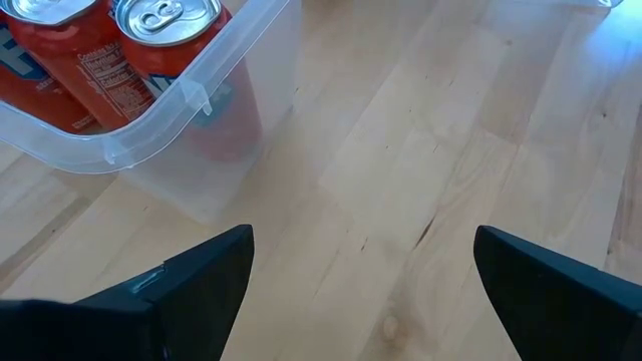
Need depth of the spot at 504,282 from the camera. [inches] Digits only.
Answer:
3.5
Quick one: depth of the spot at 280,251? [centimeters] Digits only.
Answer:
25.1
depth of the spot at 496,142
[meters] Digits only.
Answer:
0.301
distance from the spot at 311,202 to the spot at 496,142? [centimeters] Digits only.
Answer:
18.2
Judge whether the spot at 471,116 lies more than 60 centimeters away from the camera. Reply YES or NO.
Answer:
NO.
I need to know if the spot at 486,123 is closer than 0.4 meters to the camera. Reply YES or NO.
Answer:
YES.
